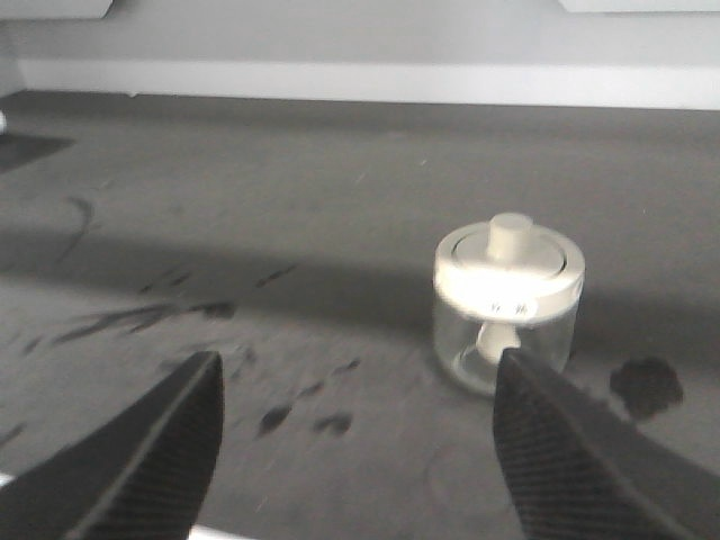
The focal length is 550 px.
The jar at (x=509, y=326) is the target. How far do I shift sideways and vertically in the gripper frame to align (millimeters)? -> Right by 81 mm, then down by 74 mm.
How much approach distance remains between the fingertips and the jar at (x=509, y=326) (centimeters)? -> About 16.2 cm.
